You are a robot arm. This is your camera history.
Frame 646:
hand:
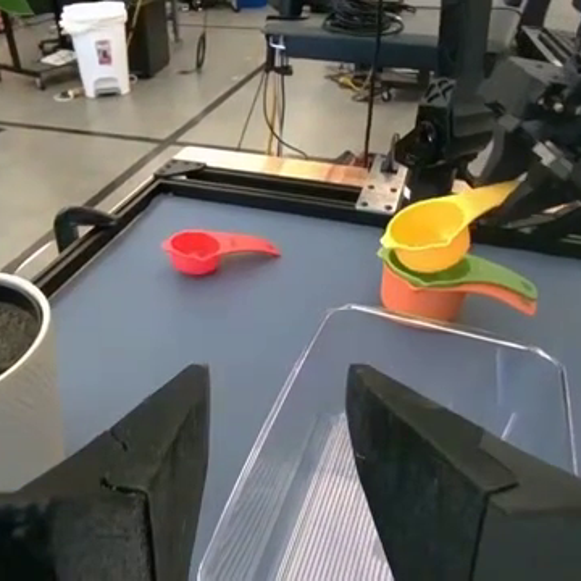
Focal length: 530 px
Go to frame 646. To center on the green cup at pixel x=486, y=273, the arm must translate right.
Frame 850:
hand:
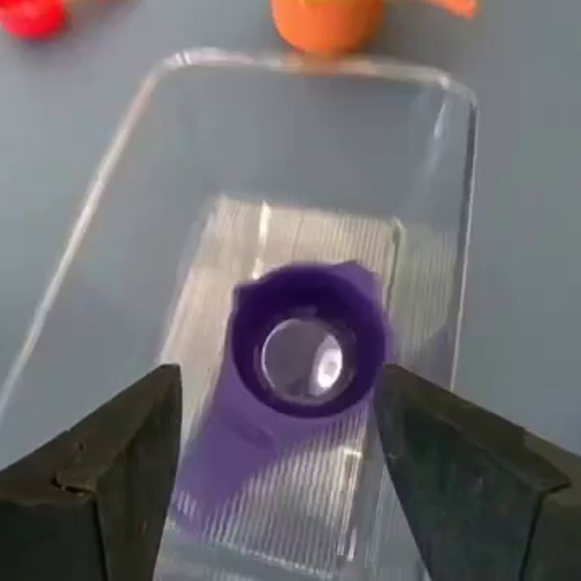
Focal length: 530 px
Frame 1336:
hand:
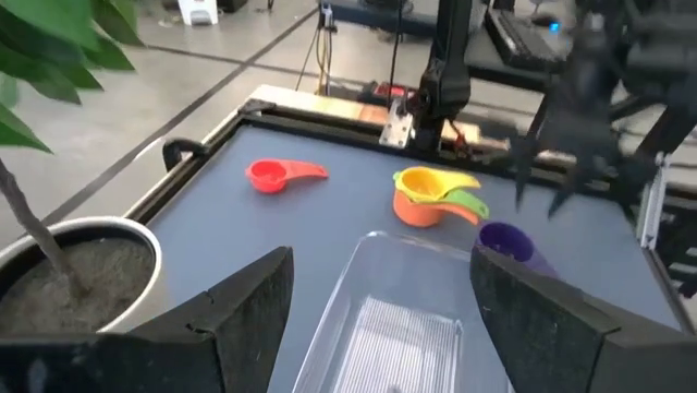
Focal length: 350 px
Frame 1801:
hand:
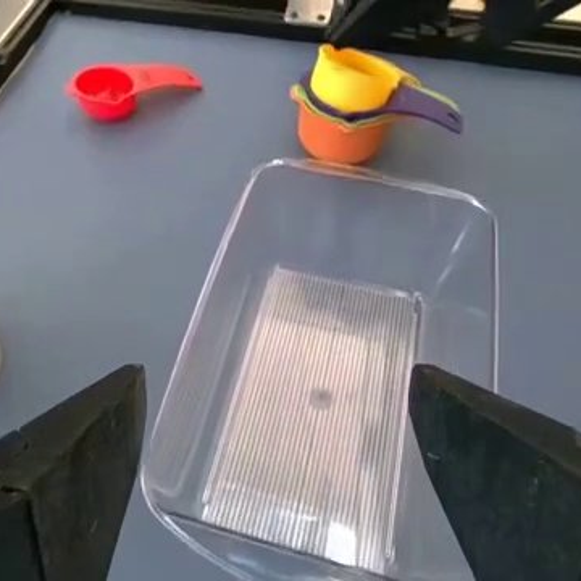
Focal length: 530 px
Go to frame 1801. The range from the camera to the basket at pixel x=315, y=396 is 0.354 m.
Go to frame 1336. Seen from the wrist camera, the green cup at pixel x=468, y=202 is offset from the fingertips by 0.152 m right.
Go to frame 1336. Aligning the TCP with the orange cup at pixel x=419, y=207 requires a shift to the right.
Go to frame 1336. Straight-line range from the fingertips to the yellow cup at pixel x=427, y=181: 0.422 m.
